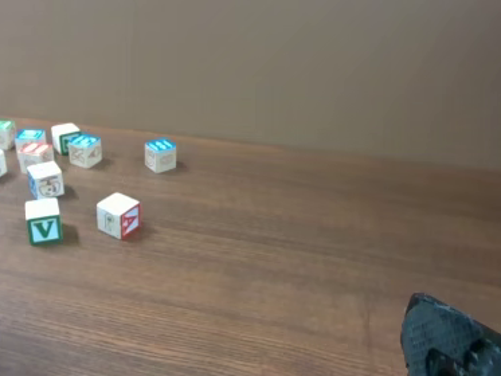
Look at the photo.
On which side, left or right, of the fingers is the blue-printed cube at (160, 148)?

Going by the photo, left.

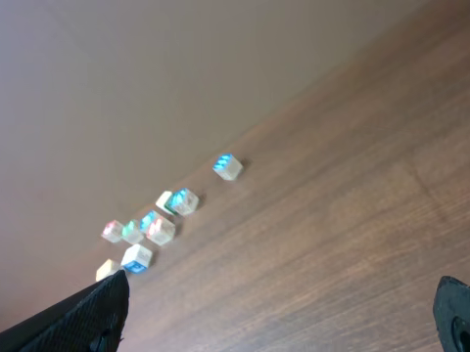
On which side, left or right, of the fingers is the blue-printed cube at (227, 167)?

Going by the photo, left.

